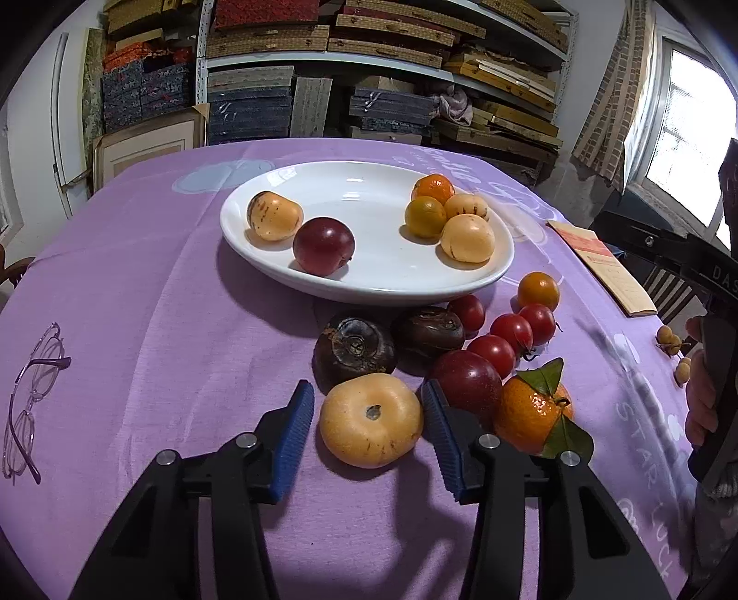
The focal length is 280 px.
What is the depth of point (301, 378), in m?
0.151
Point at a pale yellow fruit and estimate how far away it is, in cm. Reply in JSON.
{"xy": [371, 419], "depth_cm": 11.1}
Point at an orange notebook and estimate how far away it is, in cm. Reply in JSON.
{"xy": [604, 266], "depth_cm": 33.0}
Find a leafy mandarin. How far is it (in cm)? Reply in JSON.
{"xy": [533, 413], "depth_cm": 11.4}
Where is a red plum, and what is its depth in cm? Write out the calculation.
Pixel: (324, 246)
Endpoints: (297, 263), (348, 228)
Span in the image = √((348 - 297)² + (263 - 228)²) = 62 px
Actual span ≈ 4.1 cm
Distance = focal length · actual span / span in the image = 280 · 4.1 / 62 = 18.5 cm
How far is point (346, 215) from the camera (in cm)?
27.3
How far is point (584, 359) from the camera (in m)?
0.191
